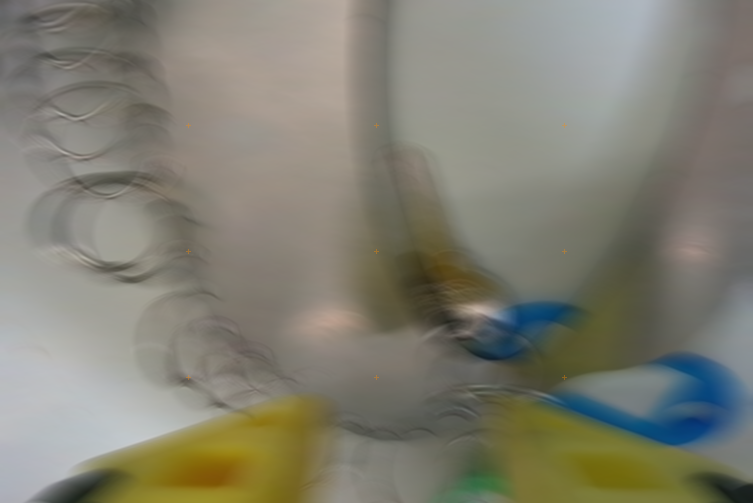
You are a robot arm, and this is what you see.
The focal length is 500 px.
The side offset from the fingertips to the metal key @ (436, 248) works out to 0.5 cm to the right.
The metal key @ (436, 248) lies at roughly 9.6 cm from the camera.
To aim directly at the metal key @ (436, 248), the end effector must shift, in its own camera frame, up.
